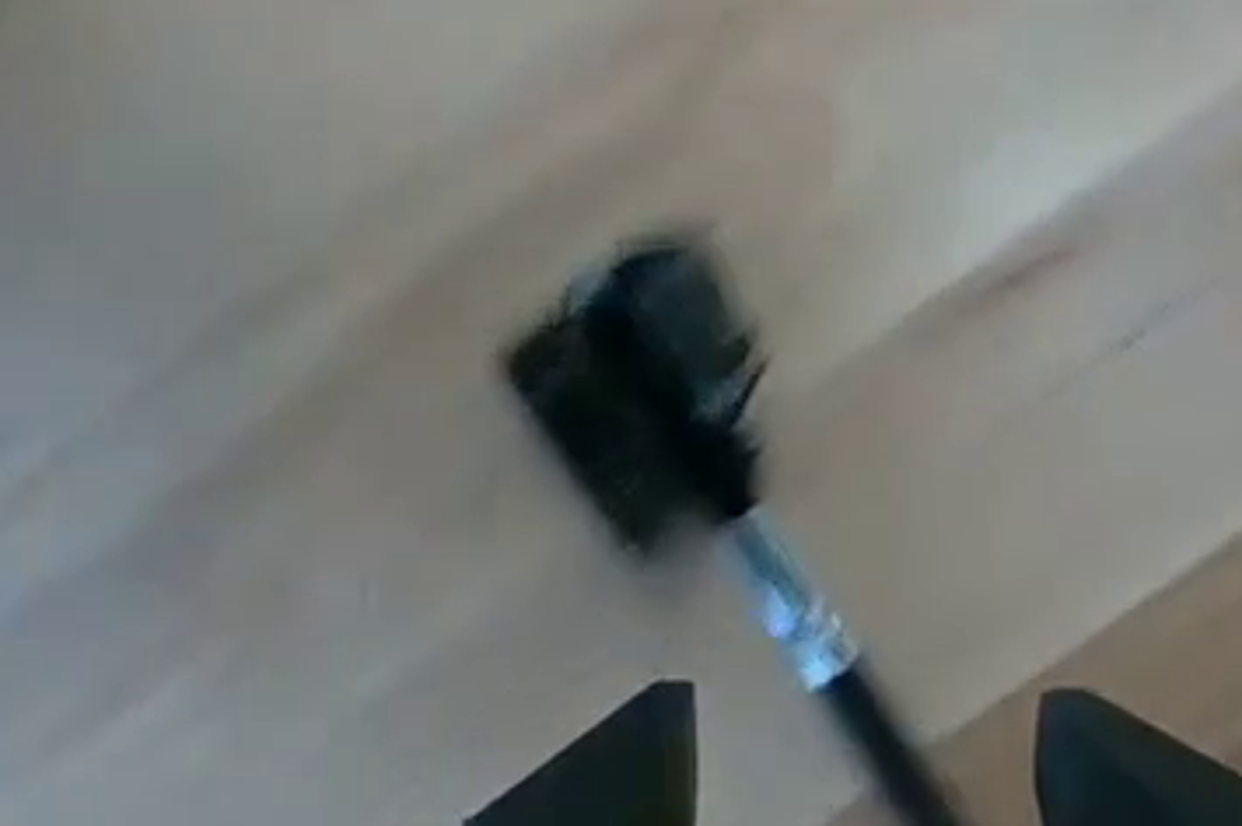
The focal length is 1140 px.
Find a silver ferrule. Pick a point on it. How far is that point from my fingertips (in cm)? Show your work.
Where the fingertips would meet: at (890, 749), depth ~ 11.0 cm
Silver ferrule: at (802, 624), depth ~ 12.9 cm
Forward = object depth - fingertip depth = 12.9 - 11.0 = 1.9 cm
Right of the fingertips ~ -0.8 cm
Down from the fingertips ~ -1.1 cm
Distance = sqrt(forward**2 + right**2 + down**2) = sqrt(1.9**2 + (-0.8)**2 + (-1.1)**2) = 2.3 cm
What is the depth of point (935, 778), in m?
0.14
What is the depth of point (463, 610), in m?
0.12
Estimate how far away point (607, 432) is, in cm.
11.9
